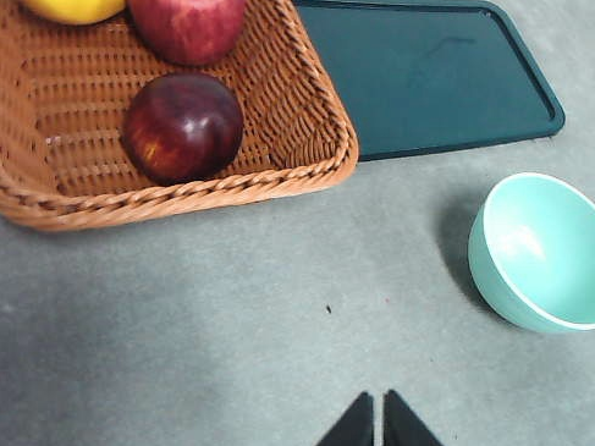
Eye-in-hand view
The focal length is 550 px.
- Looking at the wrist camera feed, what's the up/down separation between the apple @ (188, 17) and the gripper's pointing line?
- Up by 9.8 cm.
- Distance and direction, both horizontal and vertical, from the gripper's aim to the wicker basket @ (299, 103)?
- Left by 5.2 cm, up by 4.9 cm.
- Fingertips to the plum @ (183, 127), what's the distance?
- About 22.5 cm.
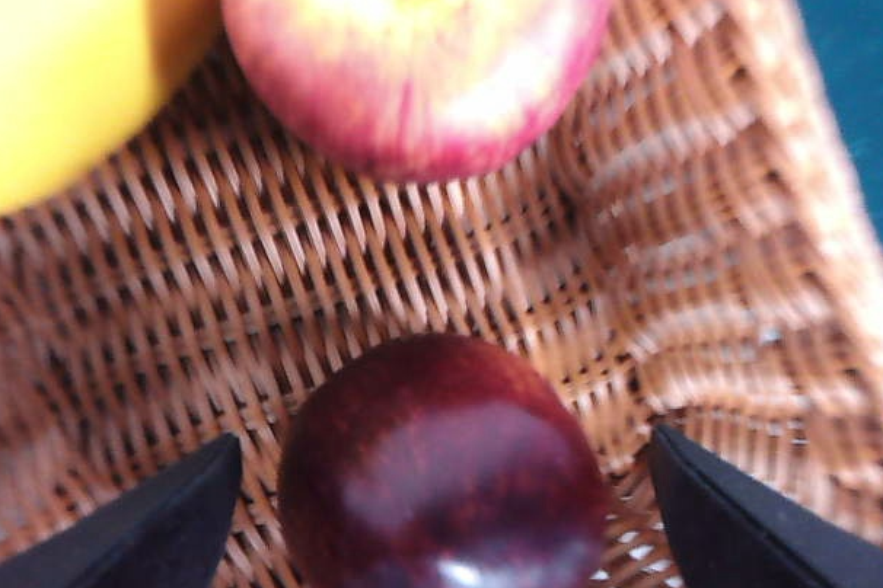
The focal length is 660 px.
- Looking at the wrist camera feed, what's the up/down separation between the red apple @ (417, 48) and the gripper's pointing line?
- Up by 7.0 cm.
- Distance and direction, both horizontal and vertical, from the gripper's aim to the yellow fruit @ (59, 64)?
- Left by 6.3 cm, up by 6.7 cm.
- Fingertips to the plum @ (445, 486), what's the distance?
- About 1.8 cm.
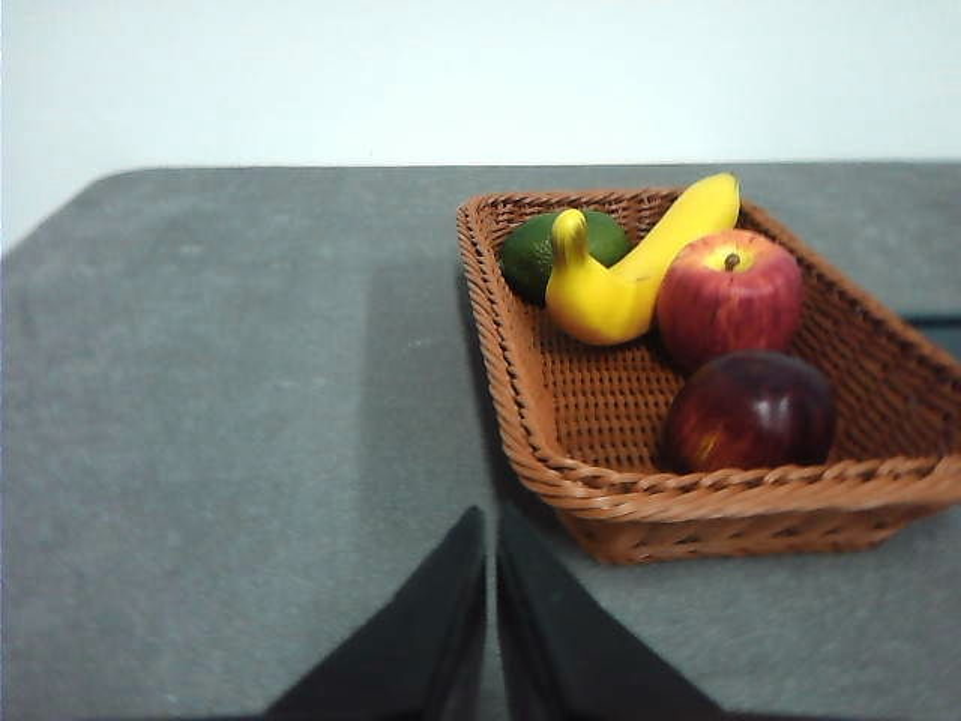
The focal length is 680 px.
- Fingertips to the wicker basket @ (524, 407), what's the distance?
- About 13.0 cm.
